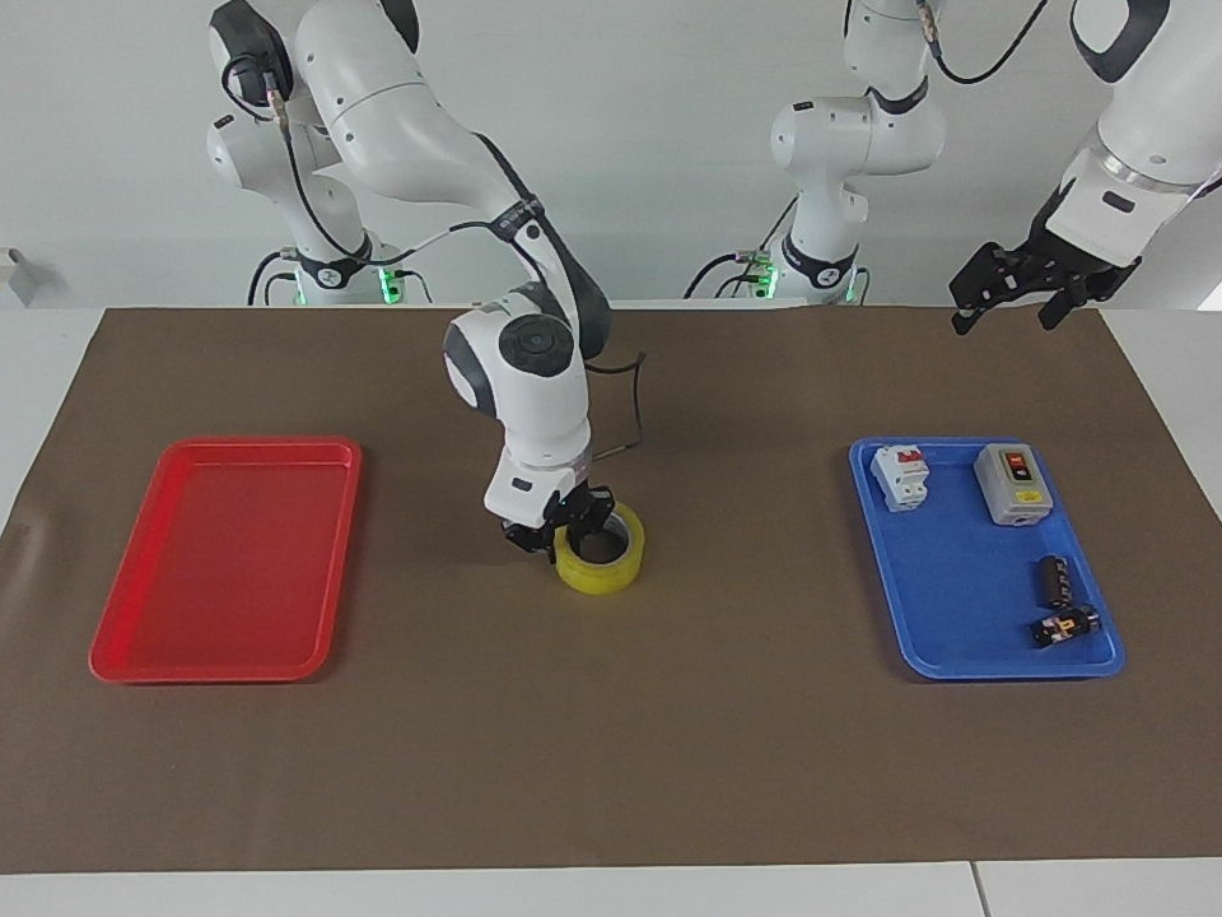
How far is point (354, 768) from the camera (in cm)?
83.2
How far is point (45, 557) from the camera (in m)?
0.966
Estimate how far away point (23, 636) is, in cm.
90.7
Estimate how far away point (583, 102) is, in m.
1.625
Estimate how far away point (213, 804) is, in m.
0.809
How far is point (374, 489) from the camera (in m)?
1.037
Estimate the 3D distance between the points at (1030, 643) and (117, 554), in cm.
110.6
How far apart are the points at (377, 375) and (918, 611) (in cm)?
80.2
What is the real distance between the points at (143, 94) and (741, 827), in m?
1.704
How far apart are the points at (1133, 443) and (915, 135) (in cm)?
53.5
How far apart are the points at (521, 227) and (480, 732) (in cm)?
54.3
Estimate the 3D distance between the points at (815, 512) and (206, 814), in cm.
78.7
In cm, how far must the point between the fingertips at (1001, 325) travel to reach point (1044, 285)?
8.4
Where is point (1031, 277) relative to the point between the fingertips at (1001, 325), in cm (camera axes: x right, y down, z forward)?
-1.7, -2.8, -8.2
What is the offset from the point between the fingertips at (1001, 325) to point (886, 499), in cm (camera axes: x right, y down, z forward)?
-0.6, 18.3, 27.0
